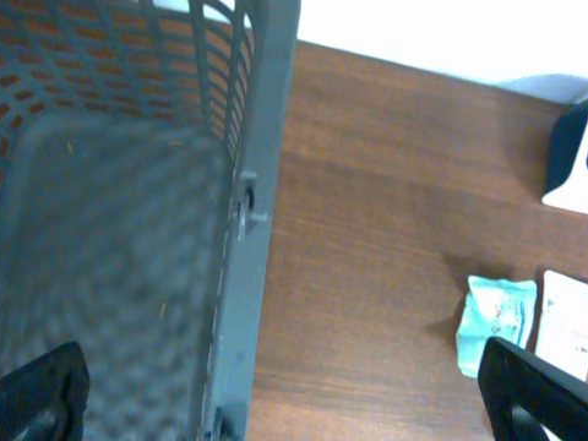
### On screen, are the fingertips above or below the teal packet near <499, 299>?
below

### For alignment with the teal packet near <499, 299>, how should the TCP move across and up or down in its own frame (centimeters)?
23.4 cm to the right, 19.7 cm down

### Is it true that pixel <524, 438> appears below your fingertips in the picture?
yep

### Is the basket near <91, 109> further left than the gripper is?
yep

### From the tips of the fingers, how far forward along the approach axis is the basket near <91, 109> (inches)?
14.6 in

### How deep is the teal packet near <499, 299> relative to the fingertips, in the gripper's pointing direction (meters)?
0.284 m

